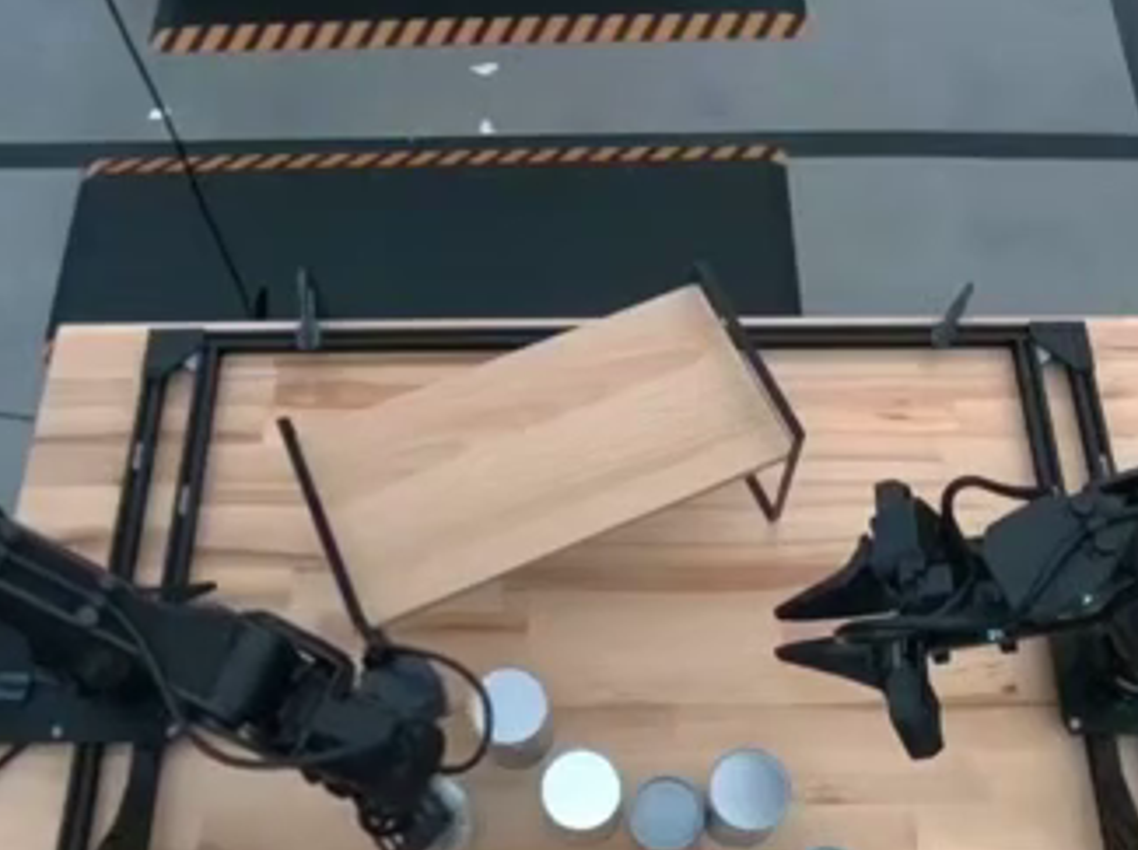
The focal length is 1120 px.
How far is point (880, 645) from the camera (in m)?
0.678
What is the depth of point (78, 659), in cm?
88.3
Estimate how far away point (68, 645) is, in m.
0.873
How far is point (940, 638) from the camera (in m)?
0.674
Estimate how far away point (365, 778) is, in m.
0.703
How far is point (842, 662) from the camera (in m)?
0.705
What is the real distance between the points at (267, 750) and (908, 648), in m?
0.398
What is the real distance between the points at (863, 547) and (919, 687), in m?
0.109
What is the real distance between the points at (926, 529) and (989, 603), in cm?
5.7
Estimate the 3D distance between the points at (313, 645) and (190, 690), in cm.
8.1
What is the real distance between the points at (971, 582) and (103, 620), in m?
0.517
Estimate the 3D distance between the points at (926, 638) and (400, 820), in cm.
38.5
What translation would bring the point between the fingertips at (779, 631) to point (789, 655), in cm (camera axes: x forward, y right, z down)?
-1.8, 0.4, 1.4
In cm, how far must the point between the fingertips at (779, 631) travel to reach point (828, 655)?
4.7
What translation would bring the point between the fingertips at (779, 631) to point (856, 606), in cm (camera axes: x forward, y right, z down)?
0.4, 5.2, -1.6
